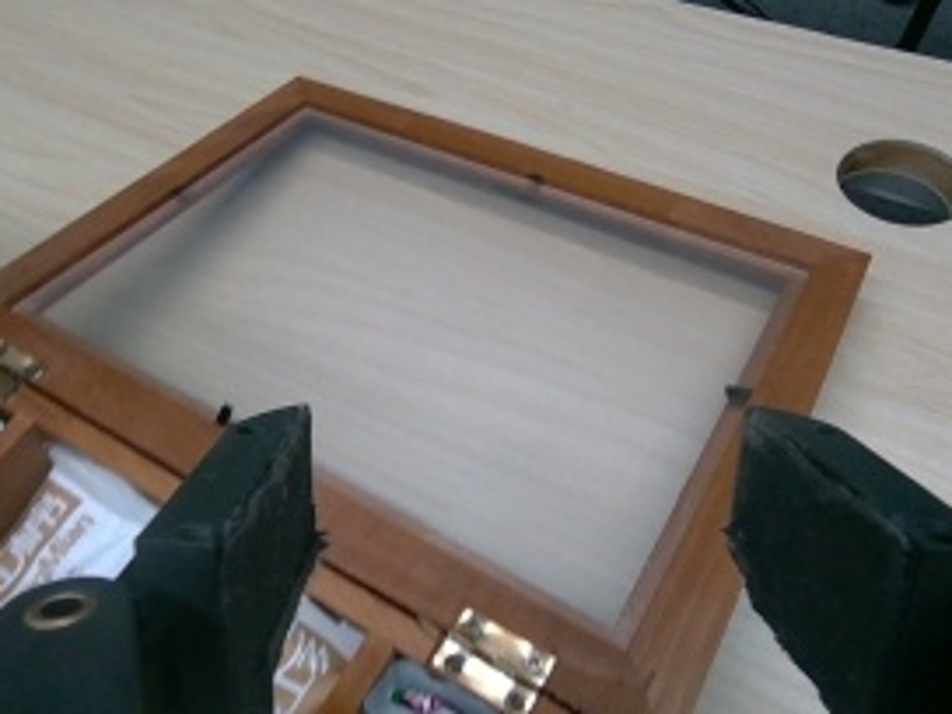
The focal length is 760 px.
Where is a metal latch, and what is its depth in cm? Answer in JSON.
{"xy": [488, 659], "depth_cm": 17.1}
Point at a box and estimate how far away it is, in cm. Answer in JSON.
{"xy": [526, 320], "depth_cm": 28.3}
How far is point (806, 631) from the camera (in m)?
0.08
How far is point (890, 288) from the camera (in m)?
0.28
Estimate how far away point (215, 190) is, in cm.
33.8
